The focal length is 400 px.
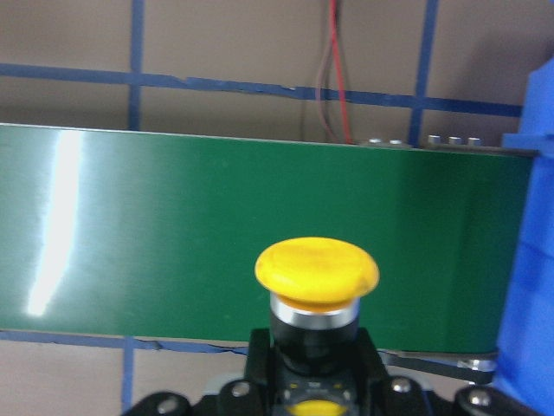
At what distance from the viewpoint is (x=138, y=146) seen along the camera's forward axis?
0.273 meters

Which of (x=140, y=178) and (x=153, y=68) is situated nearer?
(x=140, y=178)

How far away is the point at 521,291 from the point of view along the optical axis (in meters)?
0.302

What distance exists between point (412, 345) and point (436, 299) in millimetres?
39

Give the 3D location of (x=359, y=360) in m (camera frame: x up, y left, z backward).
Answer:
(-0.051, -0.027, -0.136)

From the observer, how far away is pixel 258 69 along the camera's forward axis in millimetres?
330

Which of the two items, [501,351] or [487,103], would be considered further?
[487,103]

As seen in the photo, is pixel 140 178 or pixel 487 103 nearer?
pixel 140 178

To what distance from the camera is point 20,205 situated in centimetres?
27.8

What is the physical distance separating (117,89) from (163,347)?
23.4 cm

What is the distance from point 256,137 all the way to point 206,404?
254 mm

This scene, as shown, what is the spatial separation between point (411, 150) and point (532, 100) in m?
0.135

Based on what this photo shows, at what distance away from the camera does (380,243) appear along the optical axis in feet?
0.945

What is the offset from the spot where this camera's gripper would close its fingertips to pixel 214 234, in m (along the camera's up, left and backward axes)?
(0.039, 0.057, -0.124)

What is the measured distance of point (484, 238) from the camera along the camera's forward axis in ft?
0.947

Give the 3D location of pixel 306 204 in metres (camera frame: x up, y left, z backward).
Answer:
(0.002, -0.020, -0.282)

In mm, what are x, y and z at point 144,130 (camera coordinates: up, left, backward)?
(65, 112, -338)

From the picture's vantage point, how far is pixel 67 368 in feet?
1.247

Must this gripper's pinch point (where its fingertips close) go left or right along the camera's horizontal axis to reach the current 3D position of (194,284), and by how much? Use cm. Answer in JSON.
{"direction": "left", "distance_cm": 7.2}

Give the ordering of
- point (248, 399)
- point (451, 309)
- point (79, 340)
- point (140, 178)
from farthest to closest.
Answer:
point (79, 340) > point (451, 309) > point (140, 178) > point (248, 399)

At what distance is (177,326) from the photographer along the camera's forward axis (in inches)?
11.55

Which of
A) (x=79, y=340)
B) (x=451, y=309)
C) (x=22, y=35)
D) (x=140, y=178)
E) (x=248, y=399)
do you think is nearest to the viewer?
(x=248, y=399)

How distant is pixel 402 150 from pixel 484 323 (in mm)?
145

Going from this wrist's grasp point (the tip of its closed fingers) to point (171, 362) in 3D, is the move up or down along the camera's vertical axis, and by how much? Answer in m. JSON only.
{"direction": "down", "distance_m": 0.088}

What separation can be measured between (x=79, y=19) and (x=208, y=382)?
0.337 m

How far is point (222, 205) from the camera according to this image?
28.1cm

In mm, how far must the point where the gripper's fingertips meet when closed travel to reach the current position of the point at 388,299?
151
